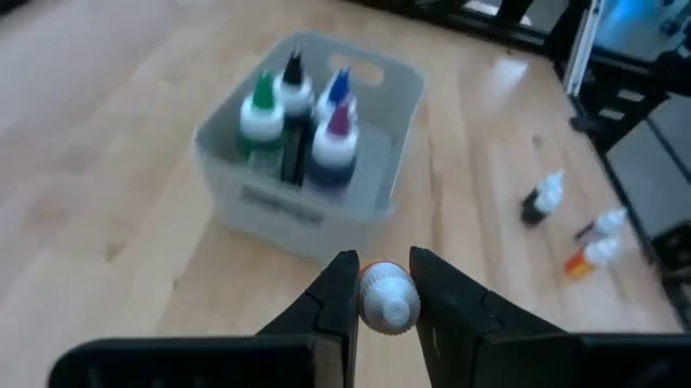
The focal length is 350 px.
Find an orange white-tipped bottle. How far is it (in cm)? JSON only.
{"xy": [388, 299], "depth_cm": 8.2}
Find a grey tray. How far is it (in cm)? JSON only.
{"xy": [283, 203], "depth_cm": 23.2}
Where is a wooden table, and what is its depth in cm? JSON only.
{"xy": [98, 141], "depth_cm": 30.8}
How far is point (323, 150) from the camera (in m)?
0.22
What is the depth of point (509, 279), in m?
0.31
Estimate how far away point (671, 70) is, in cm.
62.8
